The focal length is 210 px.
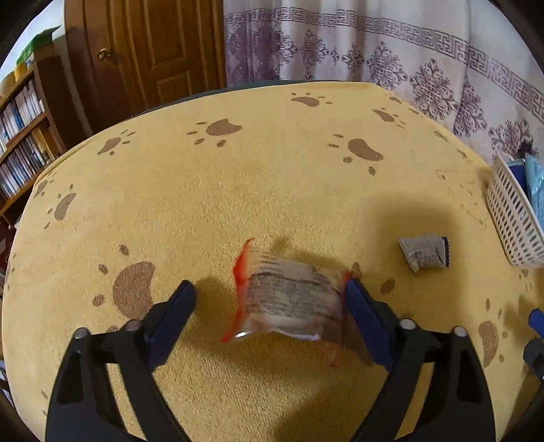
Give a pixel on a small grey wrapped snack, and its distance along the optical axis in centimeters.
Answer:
(425,253), 11.8 centimeters

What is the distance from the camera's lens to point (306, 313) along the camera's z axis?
0.09 metres

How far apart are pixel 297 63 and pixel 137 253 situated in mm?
657

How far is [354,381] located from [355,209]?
12.4 cm

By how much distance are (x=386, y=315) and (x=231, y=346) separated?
8.0 cm

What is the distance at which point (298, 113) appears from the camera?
0.828 ft

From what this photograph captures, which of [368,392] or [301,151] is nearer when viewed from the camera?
[368,392]

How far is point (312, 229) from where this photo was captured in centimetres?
14.5

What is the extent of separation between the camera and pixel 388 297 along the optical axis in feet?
0.38

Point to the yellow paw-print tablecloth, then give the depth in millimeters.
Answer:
[238, 190], 166 millimeters

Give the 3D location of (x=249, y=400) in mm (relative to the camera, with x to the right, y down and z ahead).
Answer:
(-11, 93, 81)

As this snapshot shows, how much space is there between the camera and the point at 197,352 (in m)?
0.10

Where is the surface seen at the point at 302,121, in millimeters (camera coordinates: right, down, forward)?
(40, -130, 238)

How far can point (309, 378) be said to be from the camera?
0.290 feet

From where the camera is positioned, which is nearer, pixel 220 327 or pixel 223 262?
pixel 220 327

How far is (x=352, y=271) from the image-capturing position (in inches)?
4.96

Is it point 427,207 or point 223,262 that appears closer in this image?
point 223,262

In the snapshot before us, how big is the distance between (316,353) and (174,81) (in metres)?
1.18

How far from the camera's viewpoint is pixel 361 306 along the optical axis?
89 mm
